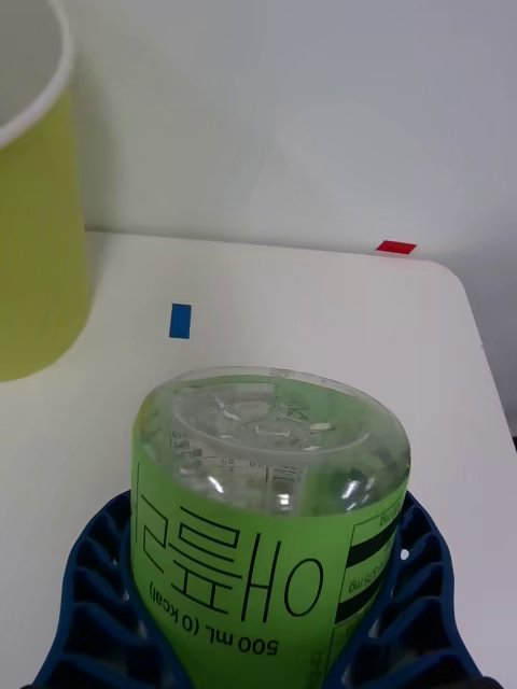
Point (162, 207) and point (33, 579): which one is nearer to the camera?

point (33, 579)

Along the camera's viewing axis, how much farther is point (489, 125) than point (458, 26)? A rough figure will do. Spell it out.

seventy-one millimetres

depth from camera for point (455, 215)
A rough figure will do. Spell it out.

four hundred fifty-six millimetres

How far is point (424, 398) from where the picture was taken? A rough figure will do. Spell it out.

four hundred twenty-five millimetres

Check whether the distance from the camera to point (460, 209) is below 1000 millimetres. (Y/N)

Y

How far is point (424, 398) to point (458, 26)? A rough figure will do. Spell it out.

three hundred six millimetres

